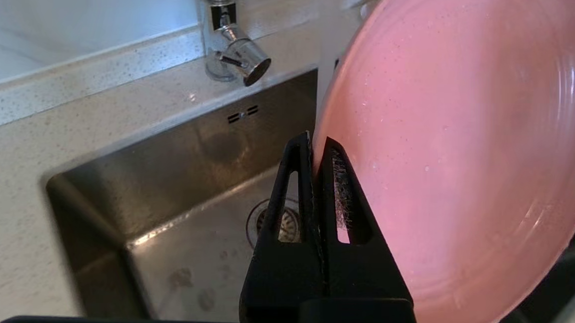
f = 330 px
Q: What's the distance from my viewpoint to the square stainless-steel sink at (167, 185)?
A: 463 mm
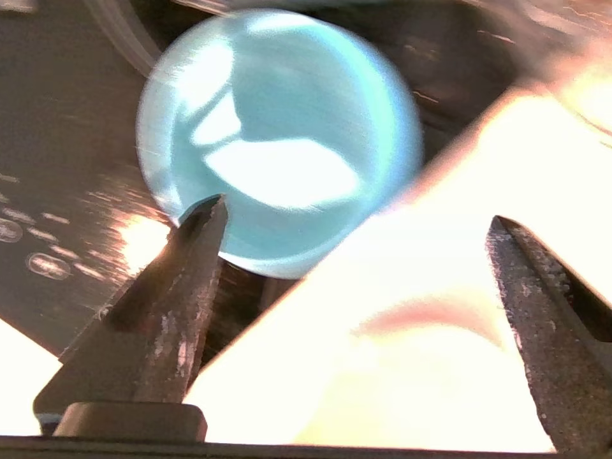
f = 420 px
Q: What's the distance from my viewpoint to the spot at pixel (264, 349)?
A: 276 mm
